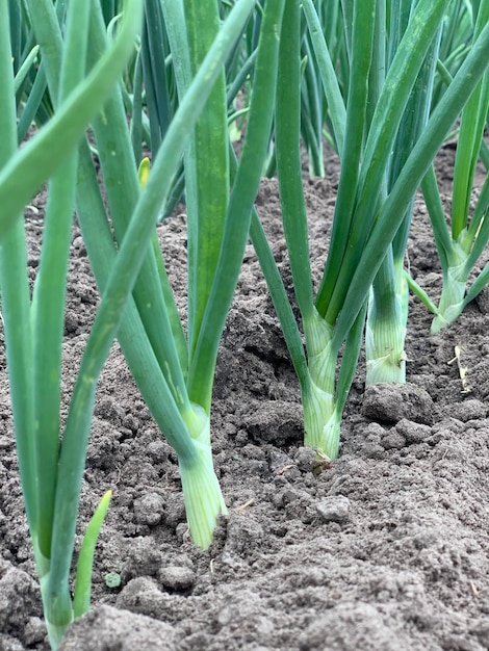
I'm checking: the small twig on soil at (461, 369) further than 100 centimetres from the camera?
No.
Is pixel (85, 216) further away from the camera than pixel (119, 391)?
No.
What's the depth to pixel (485, 44)?
42.7 centimetres.
From this vantage point, how far off is pixel (420, 96)?
50.8 centimetres.
Please estimate how far pixel (485, 44) lies from the small twig on soil at (461, 369).
18.0 centimetres.
how far apart pixel (85, 216) and pixel (420, 96)
18.7 centimetres.
